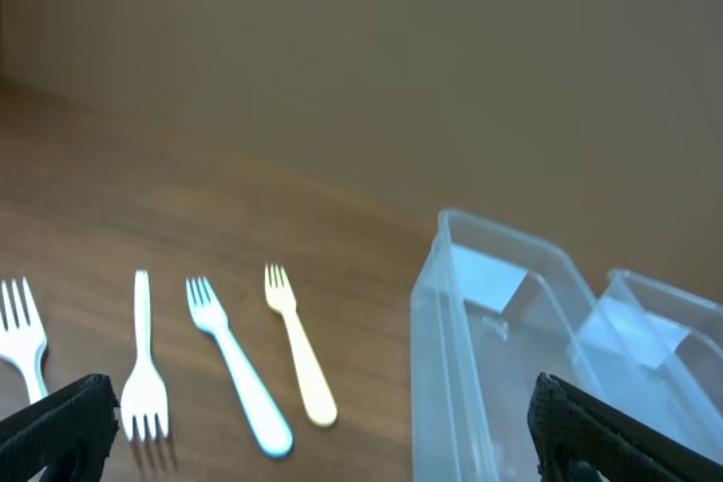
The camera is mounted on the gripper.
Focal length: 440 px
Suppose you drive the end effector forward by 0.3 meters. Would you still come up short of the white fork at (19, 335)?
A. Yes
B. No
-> B.
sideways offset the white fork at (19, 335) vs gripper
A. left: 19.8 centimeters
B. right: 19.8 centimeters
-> A.
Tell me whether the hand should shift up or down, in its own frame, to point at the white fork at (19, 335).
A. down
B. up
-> A.
